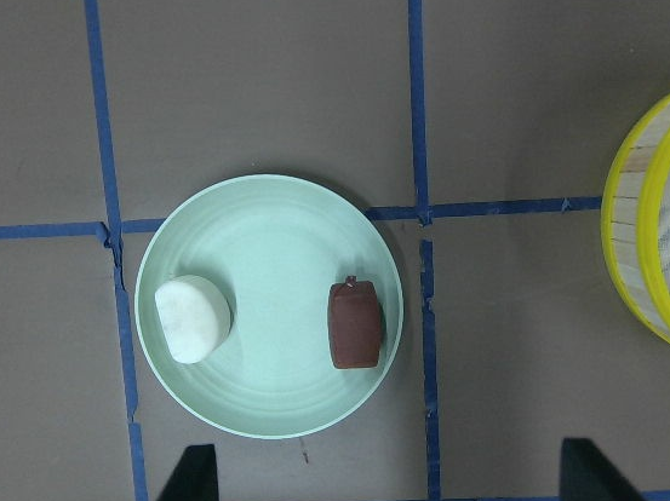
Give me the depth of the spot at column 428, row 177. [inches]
Around 16.8 inches.

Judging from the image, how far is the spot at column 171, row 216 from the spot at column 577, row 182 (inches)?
I get 12.0 inches.

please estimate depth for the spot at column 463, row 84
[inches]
The depth is 16.5 inches.

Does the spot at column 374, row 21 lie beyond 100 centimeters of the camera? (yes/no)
No

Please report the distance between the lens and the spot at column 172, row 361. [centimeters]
Somewhere near 43.4 centimeters.

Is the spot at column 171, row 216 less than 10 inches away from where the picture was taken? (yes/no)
No

